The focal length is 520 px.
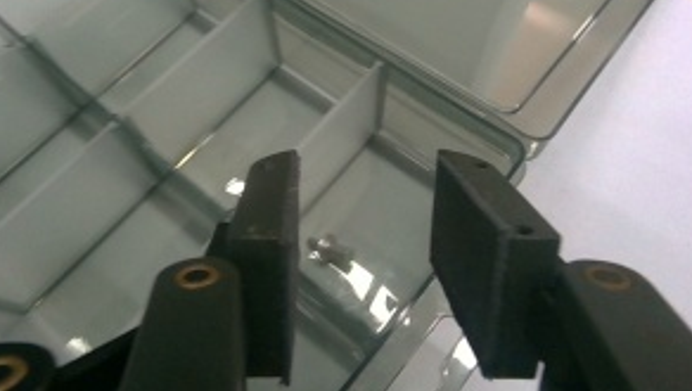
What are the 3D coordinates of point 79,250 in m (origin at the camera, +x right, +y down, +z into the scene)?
(-0.088, 0.018, 0.166)

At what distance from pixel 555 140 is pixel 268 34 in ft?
0.359

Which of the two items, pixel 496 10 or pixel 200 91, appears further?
pixel 496 10

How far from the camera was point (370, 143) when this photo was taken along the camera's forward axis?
18.4 cm

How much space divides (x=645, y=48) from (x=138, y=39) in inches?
7.79

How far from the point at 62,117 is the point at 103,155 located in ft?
0.176

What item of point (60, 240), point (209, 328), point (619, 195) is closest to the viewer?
point (209, 328)

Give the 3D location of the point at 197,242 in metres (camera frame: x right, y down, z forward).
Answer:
(-0.050, 0.016, 0.172)

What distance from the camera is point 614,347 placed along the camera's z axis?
5.9 cm

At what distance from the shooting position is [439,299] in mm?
129

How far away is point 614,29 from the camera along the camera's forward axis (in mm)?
203

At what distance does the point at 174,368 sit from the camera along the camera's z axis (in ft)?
0.178

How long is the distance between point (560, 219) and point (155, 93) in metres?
0.137

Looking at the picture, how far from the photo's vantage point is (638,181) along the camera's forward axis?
0.181 metres

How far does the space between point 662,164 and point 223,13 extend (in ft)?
0.574

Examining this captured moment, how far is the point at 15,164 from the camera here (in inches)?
7.18

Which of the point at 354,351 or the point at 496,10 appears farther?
the point at 496,10

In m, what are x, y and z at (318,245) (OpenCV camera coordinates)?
(-0.009, 0.016, 0.170)

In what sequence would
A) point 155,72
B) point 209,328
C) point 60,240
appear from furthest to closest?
point 155,72 → point 60,240 → point 209,328

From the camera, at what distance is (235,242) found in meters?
0.074

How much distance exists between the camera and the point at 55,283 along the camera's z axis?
165mm

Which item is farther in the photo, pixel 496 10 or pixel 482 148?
pixel 496 10

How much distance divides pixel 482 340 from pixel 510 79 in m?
0.138
